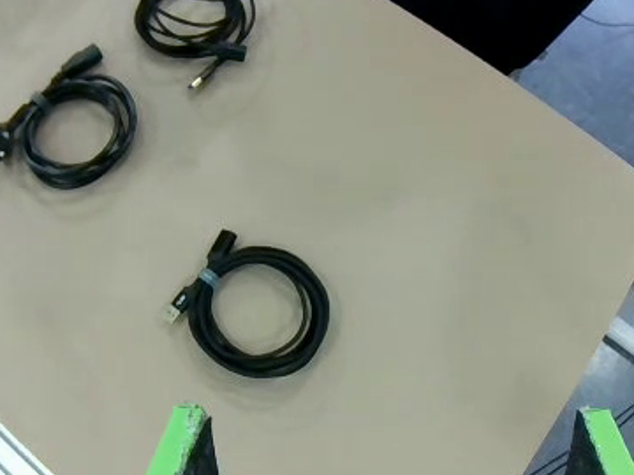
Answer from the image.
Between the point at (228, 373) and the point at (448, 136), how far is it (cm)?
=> 32.0 cm
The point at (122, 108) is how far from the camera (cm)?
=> 62.7 cm
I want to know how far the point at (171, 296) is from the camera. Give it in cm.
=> 57.1 cm
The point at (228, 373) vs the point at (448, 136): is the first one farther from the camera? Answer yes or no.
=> No
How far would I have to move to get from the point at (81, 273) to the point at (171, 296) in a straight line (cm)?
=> 9.2 cm
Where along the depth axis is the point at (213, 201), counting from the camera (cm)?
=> 60.3 cm
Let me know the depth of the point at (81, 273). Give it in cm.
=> 57.5 cm
